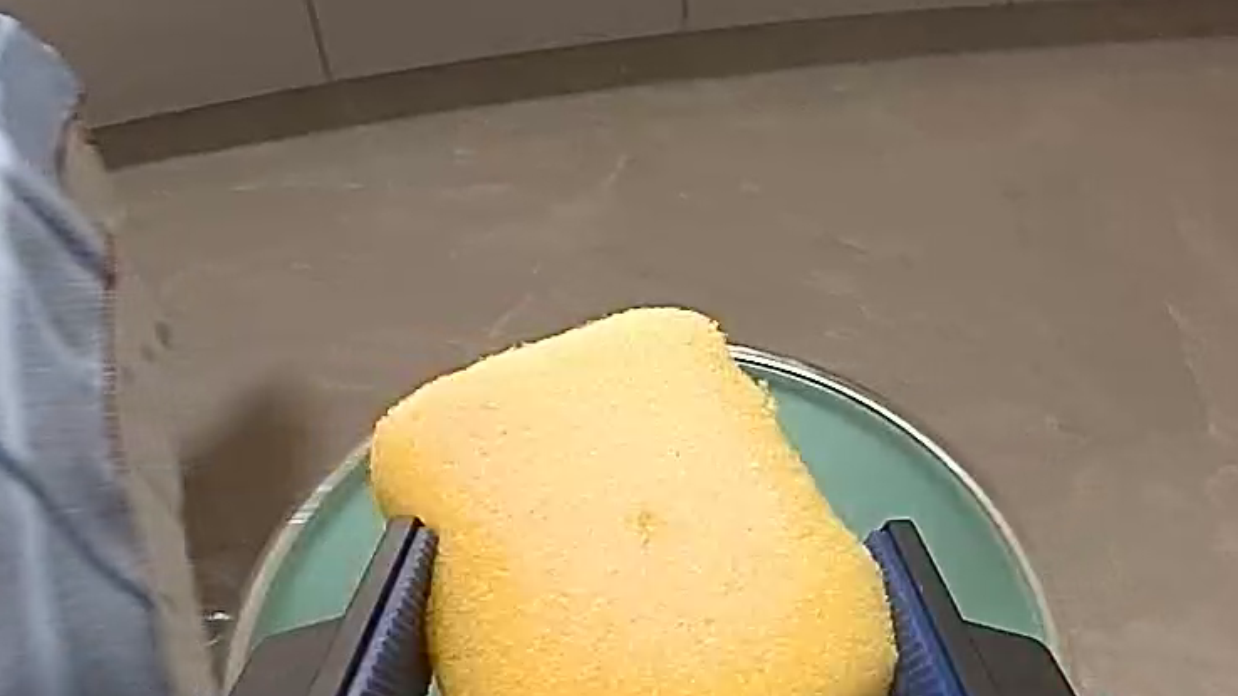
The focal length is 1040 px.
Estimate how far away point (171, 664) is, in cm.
25.6
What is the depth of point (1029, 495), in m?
0.744
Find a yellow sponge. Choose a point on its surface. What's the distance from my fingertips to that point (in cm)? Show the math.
Where the fingertips would meet: pixel (651, 575), depth ≈ 12.9 cm
Yellow sponge: pixel (655, 621), depth ≈ 10.8 cm
Ahead = object depth - fingertip depth = 10.8 - 12.9 = -2.1 cm
Right of the fingertips ≈ 0.0 cm
Down from the fingertips ≈ -0.1 cm
Distance = √(ahead² + right² + down²) = √((-2.1)² + 0.0² + (-0.1)²) = 2.1 cm
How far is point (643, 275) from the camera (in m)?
0.977
